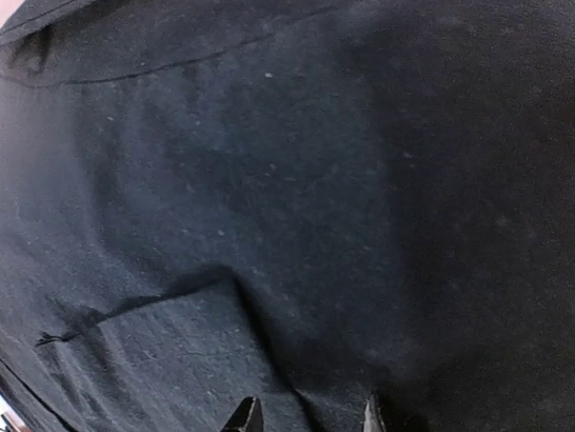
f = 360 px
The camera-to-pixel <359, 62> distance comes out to 7 centimeters.
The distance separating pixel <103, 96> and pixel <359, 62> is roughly 9 centimeters.
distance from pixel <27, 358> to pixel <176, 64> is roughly 29 centimeters
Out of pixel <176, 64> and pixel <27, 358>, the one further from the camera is pixel <27, 358>.
